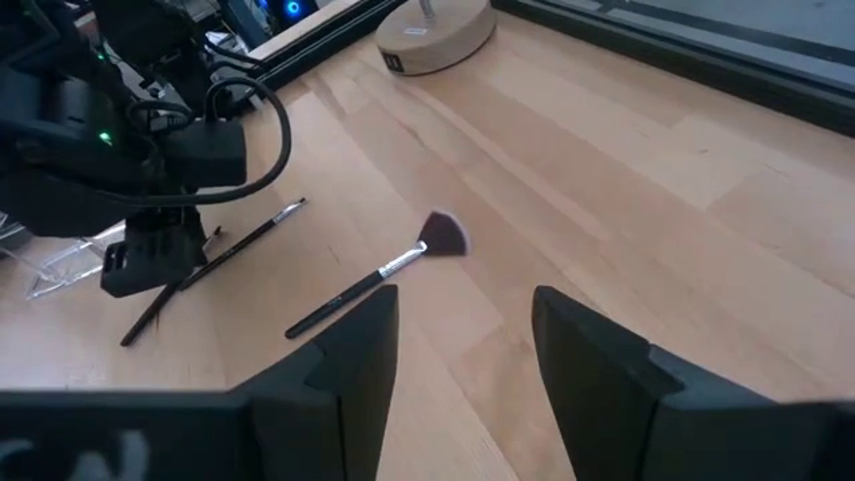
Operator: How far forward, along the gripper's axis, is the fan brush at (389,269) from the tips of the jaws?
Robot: around 20.3 centimeters
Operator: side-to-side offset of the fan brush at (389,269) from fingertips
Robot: 3.7 centimeters left
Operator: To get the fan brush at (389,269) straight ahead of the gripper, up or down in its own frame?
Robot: down
